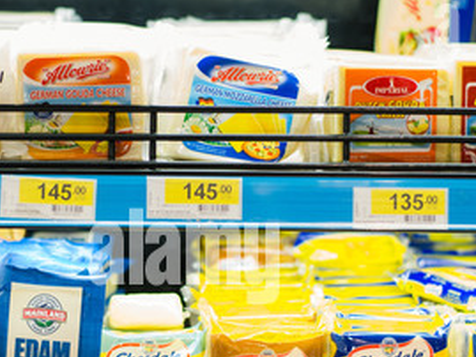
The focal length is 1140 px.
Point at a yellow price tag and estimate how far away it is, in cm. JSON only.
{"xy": [55, 191], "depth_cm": 89.3}
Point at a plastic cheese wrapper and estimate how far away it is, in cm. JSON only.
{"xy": [48, 331], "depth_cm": 94.4}
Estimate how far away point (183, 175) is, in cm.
89.1
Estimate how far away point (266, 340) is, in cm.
95.4
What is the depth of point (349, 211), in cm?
89.0
